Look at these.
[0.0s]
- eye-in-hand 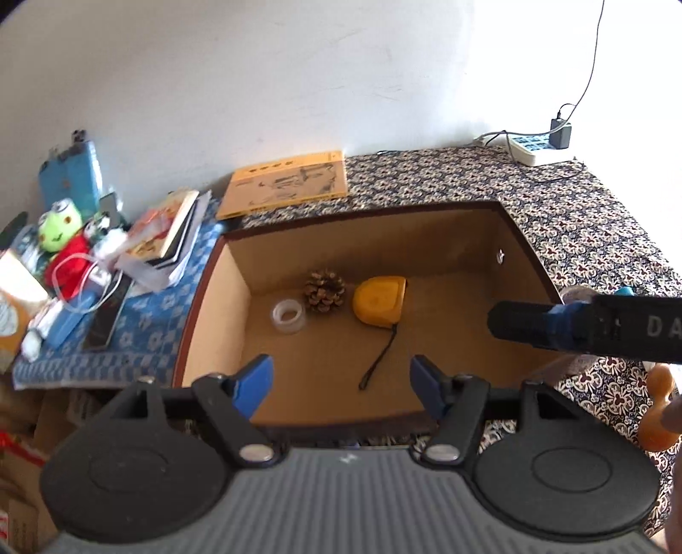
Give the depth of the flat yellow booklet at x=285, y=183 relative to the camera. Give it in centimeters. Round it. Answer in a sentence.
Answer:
The estimated depth of the flat yellow booklet at x=285, y=183 from the camera is 58 cm.
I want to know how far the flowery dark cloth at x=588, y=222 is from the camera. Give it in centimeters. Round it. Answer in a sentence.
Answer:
In camera coordinates, the flowery dark cloth at x=588, y=222 has a depth of 42 cm.
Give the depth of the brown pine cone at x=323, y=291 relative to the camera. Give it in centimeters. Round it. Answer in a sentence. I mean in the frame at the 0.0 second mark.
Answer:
The z-distance from the camera to the brown pine cone at x=323, y=291 is 35 cm.
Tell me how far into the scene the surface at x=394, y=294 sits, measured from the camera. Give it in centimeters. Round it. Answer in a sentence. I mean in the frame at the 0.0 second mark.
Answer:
The surface at x=394, y=294 sits 35 cm from the camera.
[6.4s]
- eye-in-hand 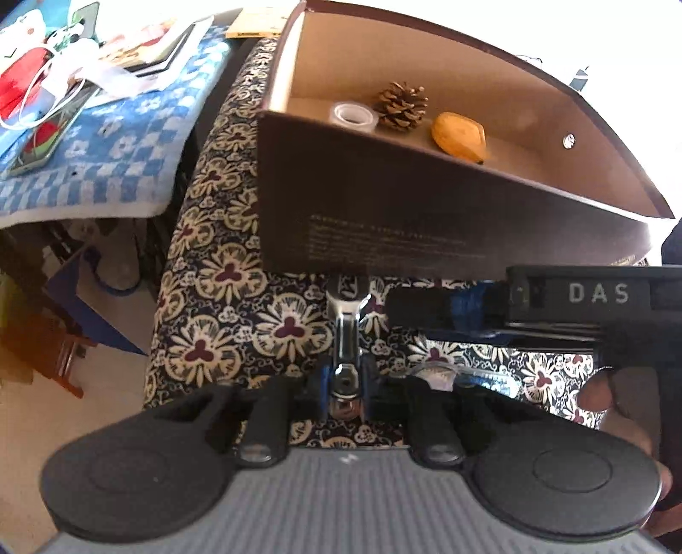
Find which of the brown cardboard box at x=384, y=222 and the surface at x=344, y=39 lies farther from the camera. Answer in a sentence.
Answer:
In terms of distance to the camera, between the brown cardboard box at x=384, y=222 and the surface at x=344, y=39 the larger belongs to the surface at x=344, y=39.
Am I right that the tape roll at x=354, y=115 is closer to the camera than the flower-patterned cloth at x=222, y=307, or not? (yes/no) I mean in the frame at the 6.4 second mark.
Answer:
No
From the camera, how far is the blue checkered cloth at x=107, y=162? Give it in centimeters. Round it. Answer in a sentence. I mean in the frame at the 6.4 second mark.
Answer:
The range from the camera to the blue checkered cloth at x=107, y=162 is 21 cm.
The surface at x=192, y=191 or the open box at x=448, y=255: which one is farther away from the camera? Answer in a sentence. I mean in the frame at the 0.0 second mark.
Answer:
Between the open box at x=448, y=255 and the surface at x=192, y=191, the one that lies farther from the camera is the surface at x=192, y=191.
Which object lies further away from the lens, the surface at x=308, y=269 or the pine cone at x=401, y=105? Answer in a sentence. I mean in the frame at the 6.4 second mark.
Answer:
Between the surface at x=308, y=269 and the pine cone at x=401, y=105, the object deeper in the scene is the pine cone at x=401, y=105.
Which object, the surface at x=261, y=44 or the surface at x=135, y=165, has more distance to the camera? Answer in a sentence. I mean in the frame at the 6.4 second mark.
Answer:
Looking at the surface at x=261, y=44 and the surface at x=135, y=165, the one further back is the surface at x=261, y=44.
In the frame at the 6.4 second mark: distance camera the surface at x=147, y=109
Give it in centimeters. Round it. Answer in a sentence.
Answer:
Relative to the camera, the surface at x=147, y=109 sits at a depth of 25 cm.
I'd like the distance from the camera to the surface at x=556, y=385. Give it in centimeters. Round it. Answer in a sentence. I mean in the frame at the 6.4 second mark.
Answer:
The surface at x=556, y=385 is at a depth of 18 cm.
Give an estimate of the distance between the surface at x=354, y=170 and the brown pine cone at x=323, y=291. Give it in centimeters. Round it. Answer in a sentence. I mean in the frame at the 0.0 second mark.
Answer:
As the crow flies, the surface at x=354, y=170 to the brown pine cone at x=323, y=291 is 35 cm.
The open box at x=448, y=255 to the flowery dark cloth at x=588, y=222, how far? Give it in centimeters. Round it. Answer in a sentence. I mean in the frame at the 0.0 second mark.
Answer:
The open box at x=448, y=255 and the flowery dark cloth at x=588, y=222 are 30 cm apart.
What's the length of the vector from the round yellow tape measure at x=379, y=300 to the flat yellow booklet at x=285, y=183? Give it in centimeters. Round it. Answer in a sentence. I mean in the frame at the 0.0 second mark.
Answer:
distance from the round yellow tape measure at x=379, y=300 to the flat yellow booklet at x=285, y=183 is roughly 35 cm
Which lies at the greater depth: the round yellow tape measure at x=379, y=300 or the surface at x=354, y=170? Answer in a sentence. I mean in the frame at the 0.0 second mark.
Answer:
Between the round yellow tape measure at x=379, y=300 and the surface at x=354, y=170, the greater distance from the camera belongs to the surface at x=354, y=170.
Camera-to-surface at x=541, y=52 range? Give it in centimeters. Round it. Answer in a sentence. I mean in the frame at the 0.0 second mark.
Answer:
The camera depth at the surface at x=541, y=52 is 46 cm.
